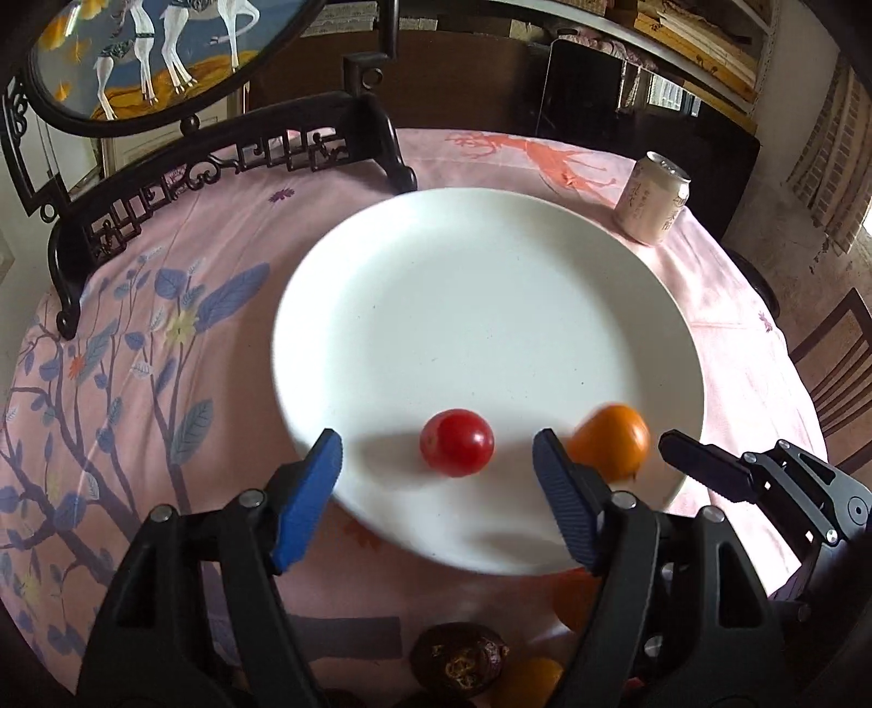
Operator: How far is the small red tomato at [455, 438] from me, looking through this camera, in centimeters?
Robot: It's 12.8cm away.
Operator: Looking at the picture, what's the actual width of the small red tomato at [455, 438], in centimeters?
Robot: Looks like 3.0cm.
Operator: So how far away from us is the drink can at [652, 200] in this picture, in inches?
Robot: Roughly 9.9in from the viewpoint.
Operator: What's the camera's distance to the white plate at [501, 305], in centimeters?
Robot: 21.3cm, roughly.
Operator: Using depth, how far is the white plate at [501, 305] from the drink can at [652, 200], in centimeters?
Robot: About 20.7cm, straight-line.
